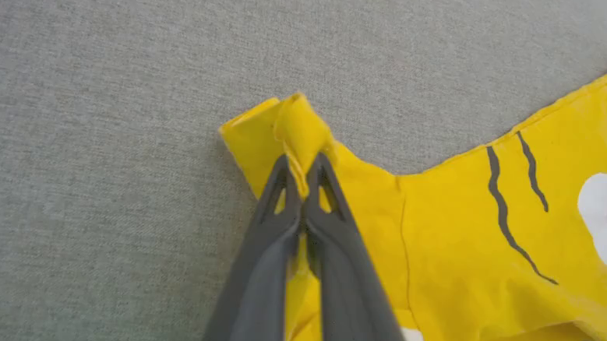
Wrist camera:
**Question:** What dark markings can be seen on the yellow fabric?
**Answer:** The yellow fabric has two thin, slightly wavy dark lines running alongside each other.

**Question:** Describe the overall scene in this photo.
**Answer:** A piece of yellow cloth with dark lines and white patches lies on a grey, woven-looking surface. Dark gripper fingers reach in from the bottom of the picture and are at a fold of the cloth.

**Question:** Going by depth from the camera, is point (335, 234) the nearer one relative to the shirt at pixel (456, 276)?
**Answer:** yes

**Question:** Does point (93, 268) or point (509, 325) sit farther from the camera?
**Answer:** point (509, 325)

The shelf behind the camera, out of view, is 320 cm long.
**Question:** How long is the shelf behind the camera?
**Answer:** The shelf behind the camera is 320 cm long.

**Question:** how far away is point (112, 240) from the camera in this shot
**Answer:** 14.4 centimetres

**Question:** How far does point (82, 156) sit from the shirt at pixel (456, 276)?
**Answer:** 17.1 centimetres

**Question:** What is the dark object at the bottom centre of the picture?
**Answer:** A two-fingered gripper

